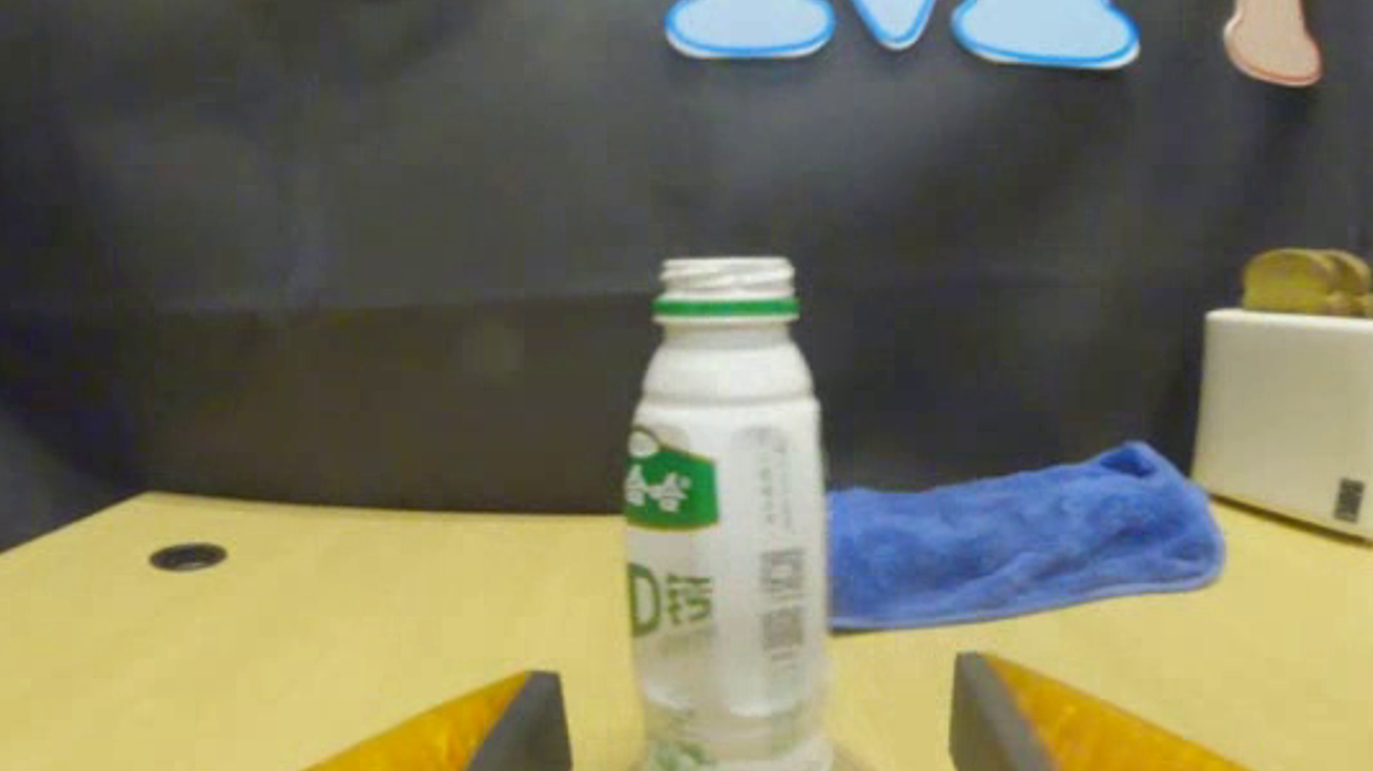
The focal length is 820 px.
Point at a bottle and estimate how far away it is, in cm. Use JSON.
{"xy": [723, 433], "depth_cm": 22.6}
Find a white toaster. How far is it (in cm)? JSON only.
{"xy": [1340, 394], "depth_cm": 46.5}
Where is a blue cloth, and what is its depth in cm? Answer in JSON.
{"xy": [1091, 530], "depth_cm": 46.5}
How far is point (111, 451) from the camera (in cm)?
59.1
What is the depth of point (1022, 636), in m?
0.397
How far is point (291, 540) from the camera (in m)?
0.532
